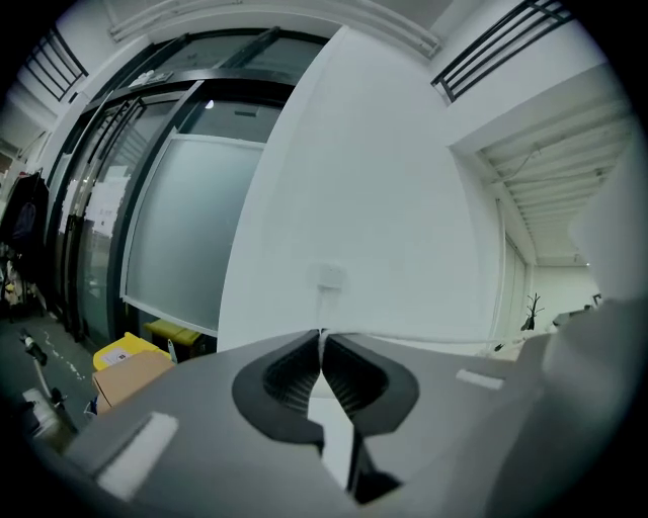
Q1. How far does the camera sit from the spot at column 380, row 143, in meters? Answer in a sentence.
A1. Along the camera's viewing axis, the spot at column 380, row 143 is 0.672m out.

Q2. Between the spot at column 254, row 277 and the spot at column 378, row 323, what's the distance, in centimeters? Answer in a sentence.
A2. The Euclidean distance from the spot at column 254, row 277 to the spot at column 378, row 323 measures 54.7cm.

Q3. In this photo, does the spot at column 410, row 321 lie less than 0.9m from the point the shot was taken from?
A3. Yes.

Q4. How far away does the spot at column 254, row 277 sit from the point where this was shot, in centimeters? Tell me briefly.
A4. The depth of the spot at column 254, row 277 is 50.9cm.

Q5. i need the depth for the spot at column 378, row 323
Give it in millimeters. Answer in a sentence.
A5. Measured from the camera, the spot at column 378, row 323 is 622mm away.

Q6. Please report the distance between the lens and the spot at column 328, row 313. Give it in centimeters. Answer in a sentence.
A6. Looking through the camera, the spot at column 328, row 313 is about 57.3cm away.

